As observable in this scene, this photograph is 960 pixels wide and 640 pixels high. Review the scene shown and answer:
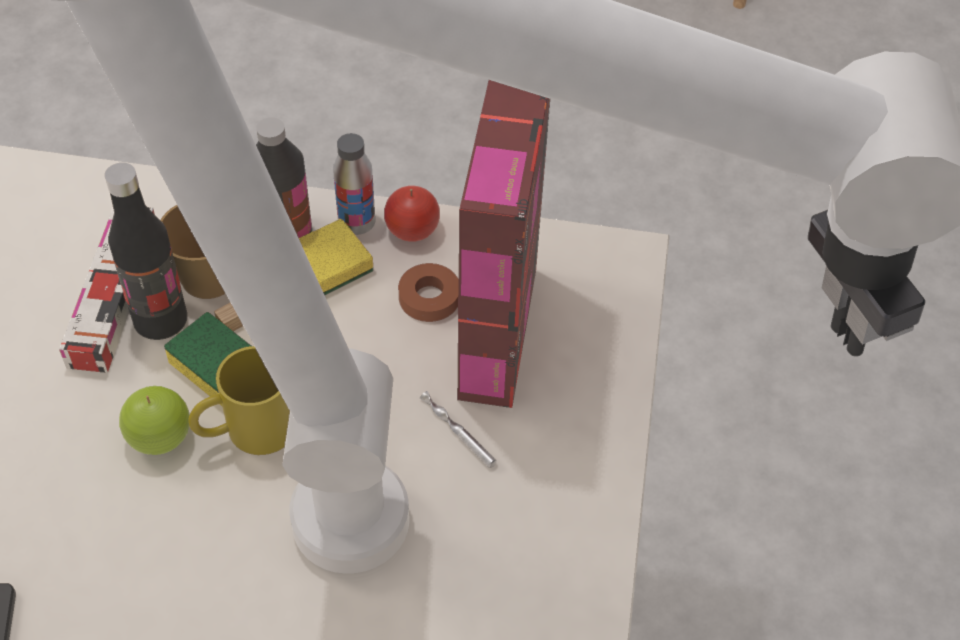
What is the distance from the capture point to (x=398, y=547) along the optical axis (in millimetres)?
1314

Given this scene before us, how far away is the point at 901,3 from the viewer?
9.749 feet

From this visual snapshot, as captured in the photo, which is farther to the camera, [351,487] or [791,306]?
[791,306]

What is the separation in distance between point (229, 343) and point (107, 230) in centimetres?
21.7

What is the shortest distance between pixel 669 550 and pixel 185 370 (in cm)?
99.2

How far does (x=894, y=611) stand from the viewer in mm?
2084

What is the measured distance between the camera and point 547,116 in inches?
51.93

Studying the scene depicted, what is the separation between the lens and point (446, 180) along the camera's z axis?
2.620 metres

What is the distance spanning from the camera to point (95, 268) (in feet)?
4.868

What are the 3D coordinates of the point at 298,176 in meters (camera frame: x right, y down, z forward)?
(-0.198, -0.157, 1.467)

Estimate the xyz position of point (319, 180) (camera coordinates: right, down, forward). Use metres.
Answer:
(-0.312, -0.271, 2.613)

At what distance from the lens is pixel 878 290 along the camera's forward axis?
96.8 cm

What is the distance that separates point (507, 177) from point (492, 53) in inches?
16.32

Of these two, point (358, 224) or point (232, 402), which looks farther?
point (358, 224)

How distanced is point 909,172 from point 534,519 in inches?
24.44

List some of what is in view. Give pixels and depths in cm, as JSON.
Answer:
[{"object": "box", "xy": [499, 242], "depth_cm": 121.7}, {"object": "bottle", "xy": [143, 259], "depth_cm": 136.5}]

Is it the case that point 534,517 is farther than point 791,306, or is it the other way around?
point 791,306

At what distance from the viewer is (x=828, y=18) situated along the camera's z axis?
2936 millimetres
